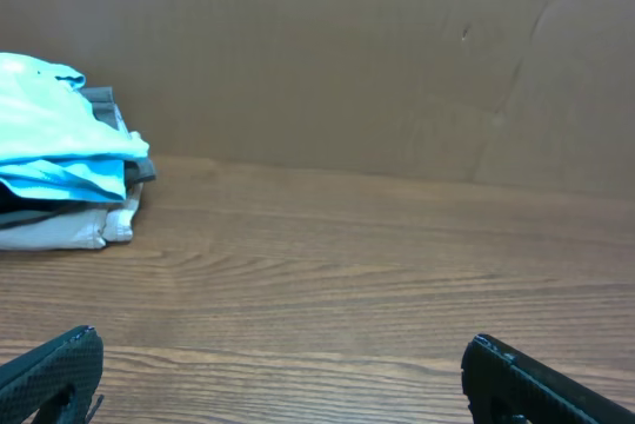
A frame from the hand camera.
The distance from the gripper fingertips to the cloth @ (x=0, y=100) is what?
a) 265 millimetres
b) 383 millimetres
b) 383 millimetres

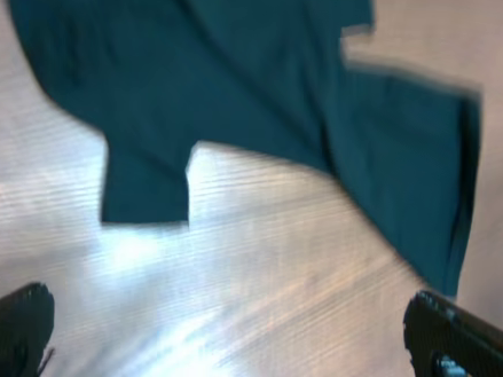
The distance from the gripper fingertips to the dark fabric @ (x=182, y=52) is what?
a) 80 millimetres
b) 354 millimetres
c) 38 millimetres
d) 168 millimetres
b) 354 millimetres

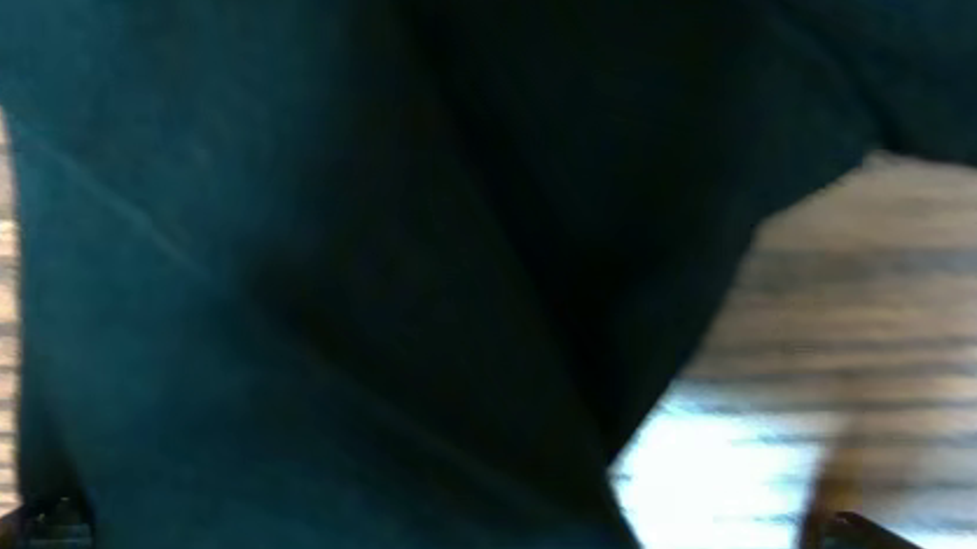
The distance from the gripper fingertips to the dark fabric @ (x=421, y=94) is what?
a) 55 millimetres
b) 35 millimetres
a) 55 millimetres

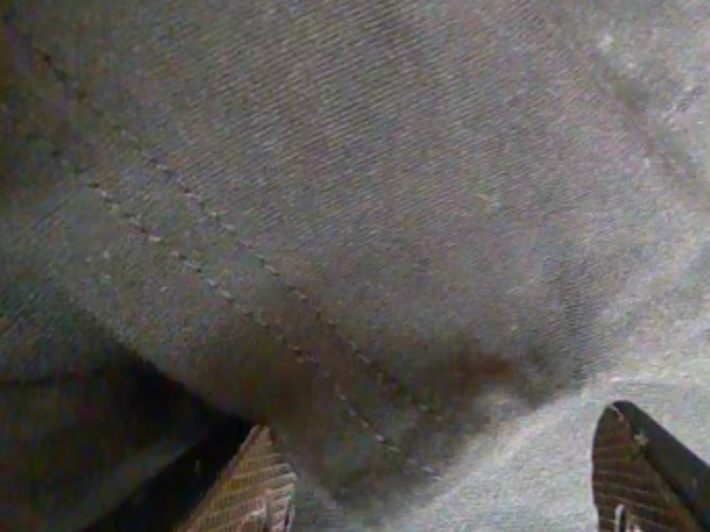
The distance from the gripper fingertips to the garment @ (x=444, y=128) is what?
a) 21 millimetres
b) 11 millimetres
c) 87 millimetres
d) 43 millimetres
d) 43 millimetres

